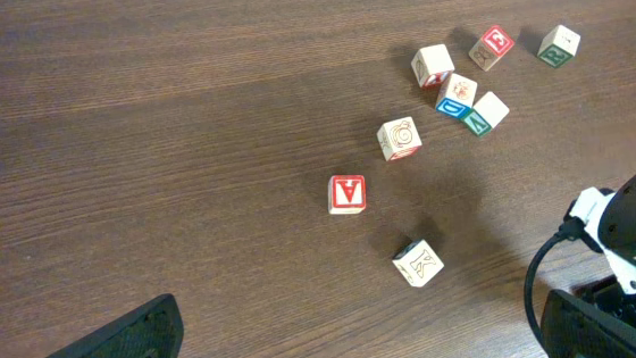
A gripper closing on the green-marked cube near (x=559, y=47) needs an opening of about 3.9 cm.
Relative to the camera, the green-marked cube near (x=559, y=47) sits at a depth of 42.1 cm.
